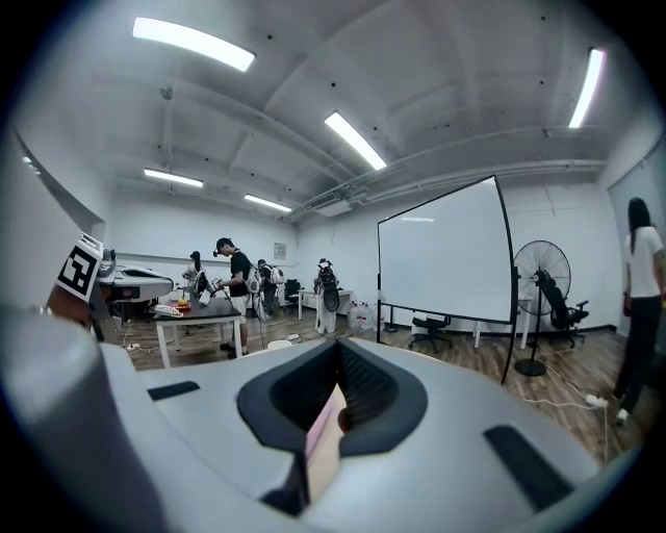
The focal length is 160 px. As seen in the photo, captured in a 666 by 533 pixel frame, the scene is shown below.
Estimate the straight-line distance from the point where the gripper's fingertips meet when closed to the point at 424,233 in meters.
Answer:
1.30

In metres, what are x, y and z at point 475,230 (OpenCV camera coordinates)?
(0.867, -0.207, 0.801)

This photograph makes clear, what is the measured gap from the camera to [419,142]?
2.40 meters

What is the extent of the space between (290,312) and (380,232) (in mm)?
3848

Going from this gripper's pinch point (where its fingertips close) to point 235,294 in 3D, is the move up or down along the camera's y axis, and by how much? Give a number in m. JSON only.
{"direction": "down", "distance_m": 0.339}

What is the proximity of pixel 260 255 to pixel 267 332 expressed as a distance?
8.837 feet

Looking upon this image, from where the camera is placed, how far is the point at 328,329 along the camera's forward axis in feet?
9.58

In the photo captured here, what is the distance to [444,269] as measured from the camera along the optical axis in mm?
1003

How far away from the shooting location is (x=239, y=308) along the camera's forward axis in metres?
1.74

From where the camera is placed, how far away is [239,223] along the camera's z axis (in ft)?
13.63

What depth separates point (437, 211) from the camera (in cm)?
104.5

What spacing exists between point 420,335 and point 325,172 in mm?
3622

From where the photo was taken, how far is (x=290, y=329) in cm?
304.2

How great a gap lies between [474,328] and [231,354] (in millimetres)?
3830

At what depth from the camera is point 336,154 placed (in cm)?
282.8

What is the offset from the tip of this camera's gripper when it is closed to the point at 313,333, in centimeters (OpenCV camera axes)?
(-47.1, 130.4, 273.7)

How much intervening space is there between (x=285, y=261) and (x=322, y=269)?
9.185 feet

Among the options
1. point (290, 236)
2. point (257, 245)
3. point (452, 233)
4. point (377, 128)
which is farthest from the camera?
point (290, 236)

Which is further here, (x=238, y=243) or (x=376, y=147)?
(x=238, y=243)

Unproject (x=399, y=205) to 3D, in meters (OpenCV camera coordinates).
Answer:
(1.339, -1.275, 3.241)

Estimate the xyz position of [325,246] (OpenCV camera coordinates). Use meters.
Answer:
(-0.405, -0.510, 4.697)

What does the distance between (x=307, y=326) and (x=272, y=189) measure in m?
3.44

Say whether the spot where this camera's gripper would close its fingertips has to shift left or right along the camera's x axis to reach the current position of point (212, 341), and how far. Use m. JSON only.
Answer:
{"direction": "left", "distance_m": 2.046}

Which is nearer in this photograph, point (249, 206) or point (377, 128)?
point (377, 128)

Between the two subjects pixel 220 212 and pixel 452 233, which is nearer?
pixel 452 233

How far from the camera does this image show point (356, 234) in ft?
13.04

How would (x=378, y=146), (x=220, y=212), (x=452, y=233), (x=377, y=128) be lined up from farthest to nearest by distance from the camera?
(x=220, y=212) > (x=378, y=146) > (x=377, y=128) > (x=452, y=233)
